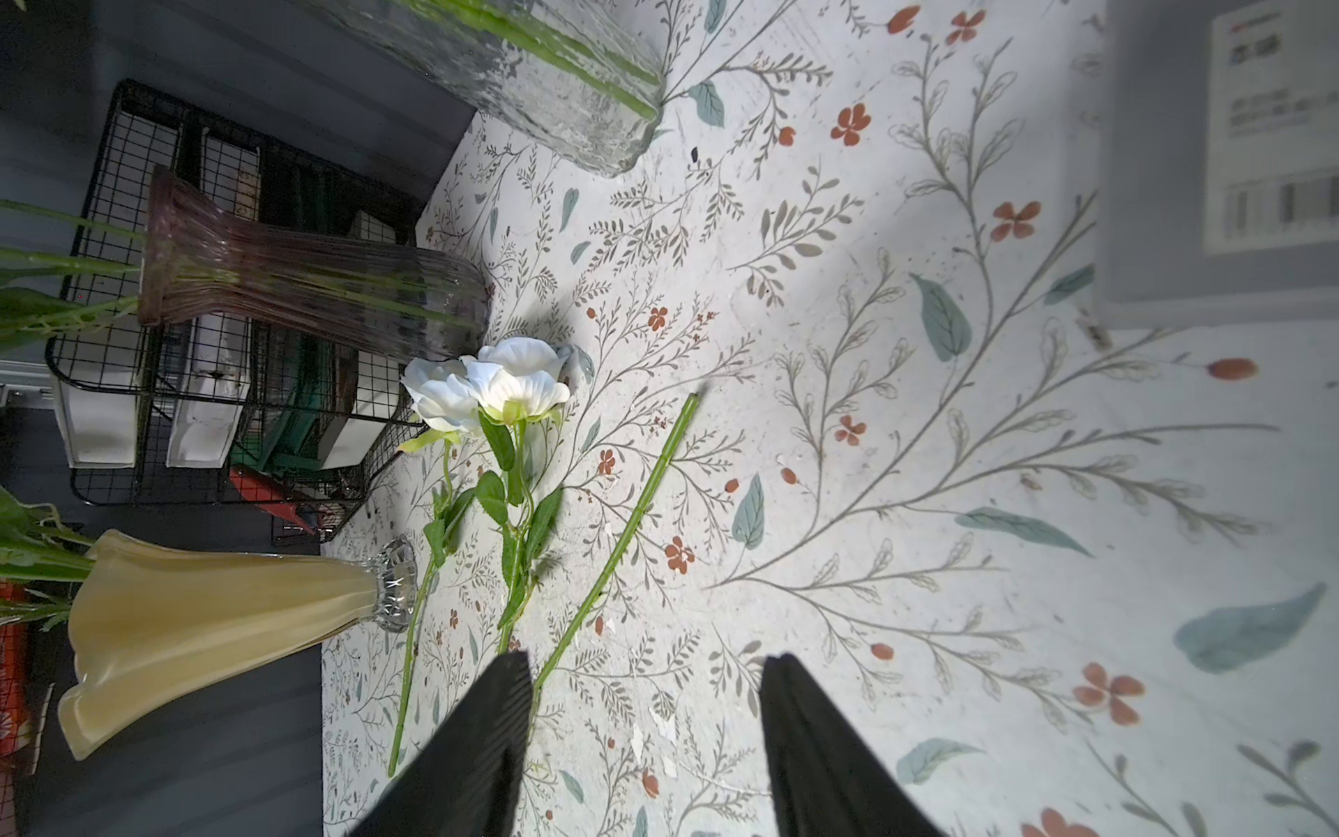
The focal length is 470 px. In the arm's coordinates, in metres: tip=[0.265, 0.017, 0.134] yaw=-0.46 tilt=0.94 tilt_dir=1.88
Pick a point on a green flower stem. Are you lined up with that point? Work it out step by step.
Green flower stem: at (690, 405)
Spot straight below the gripper: (652, 677)
Gap right in the image ≈ -0.083 m, after correcting for the viewing angle (in raw pixels, the point is right of the landing spot)
Gap up in the image ≈ 0.076 m
Image right, in the arm's axes = (cos(yaw), sin(yaw)) = (cos(-0.46), sin(-0.46)) = (0.896, -0.444)
Image up, in the arm's axes = (-sin(yaw), cos(yaw)) = (0.444, 0.896)
Move = gap right × image right + gap up × image up = -0.083 × (0.896, -0.444) + 0.076 × (0.444, 0.896) = (-0.041, 0.105) m
Goal = tip + move = (0.265, 0.017) + (-0.041, 0.105) = (0.224, 0.122) m
Length of the move = √((-0.041)² + 0.105²) = 0.113 m
Lined up (within 0.02 m)? 0.113 ≥ 0.02, so no
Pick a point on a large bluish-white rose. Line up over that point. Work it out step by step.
Large bluish-white rose: at (513, 370)
Spot straight below the gripper: (652, 677)
Gap right in the image ≈ -0.203 m
Gap up in the image ≈ 0.106 m
Image right, in the arm's axes = (cos(yaw), sin(yaw)) = (cos(-0.46), sin(-0.46)) = (0.896, -0.444)
Image up, in the arm's axes = (-sin(yaw), cos(yaw)) = (0.444, 0.896)
Move = gap right × image right + gap up × image up = -0.203 × (0.896, -0.444) + 0.106 × (0.444, 0.896) = (-0.135, 0.185) m
Goal = tip + move = (0.265, 0.017) + (-0.135, 0.185) = (0.130, 0.202) m
Length of the move = √((-0.135)² + 0.185²) = 0.229 m
Lined up already (within 0.02 m)? 0.229 ≥ 0.02, so no
